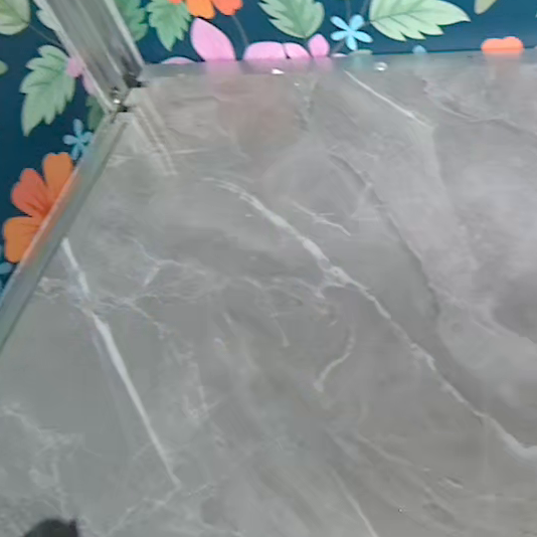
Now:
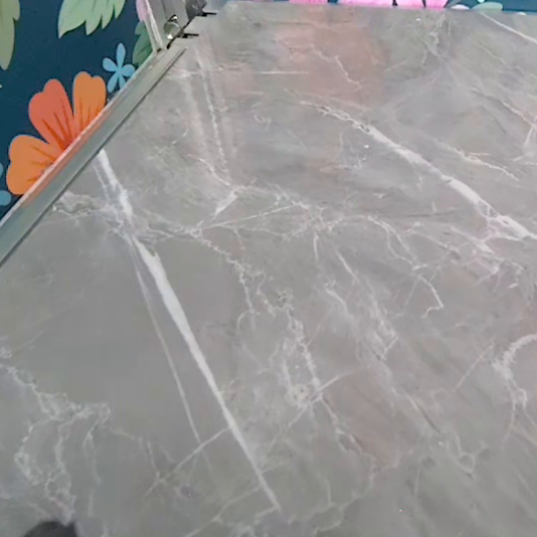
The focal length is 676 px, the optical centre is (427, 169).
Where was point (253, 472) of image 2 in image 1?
[166, 468]
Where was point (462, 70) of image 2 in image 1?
[324, 134]
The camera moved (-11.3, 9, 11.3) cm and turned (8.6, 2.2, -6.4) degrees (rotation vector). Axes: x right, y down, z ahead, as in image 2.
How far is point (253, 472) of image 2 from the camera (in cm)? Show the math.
Same point in image 1: (166, 468)
Lens distortion: small, but non-square pixels can throw off triangulation
Estimated depth ≈ 20.9 cm
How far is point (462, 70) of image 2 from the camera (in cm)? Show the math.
Same point in image 1: (324, 134)
Lens distortion: small, but non-square pixels can throw off triangulation
Estimated depth ≈ 38.8 cm
